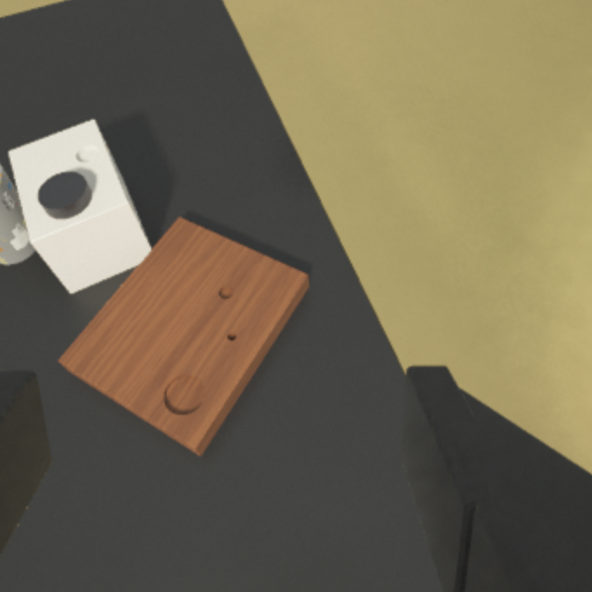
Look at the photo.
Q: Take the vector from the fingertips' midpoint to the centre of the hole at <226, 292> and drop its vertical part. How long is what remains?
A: 7 inches
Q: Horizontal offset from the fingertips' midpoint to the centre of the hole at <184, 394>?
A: 5 inches
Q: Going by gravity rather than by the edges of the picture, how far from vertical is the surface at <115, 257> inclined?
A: 0°
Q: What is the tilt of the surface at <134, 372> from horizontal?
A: 0°
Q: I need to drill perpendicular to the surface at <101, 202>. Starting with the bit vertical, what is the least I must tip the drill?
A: 3°
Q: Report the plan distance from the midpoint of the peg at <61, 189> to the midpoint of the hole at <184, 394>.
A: 6 inches
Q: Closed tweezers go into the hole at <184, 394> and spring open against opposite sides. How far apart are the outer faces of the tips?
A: 1 inch
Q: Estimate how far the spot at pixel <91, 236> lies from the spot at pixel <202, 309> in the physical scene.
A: 4 inches
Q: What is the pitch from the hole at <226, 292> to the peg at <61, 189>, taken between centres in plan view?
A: 5 inches
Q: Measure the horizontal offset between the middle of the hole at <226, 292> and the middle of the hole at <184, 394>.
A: 3 inches
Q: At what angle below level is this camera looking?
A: 60°
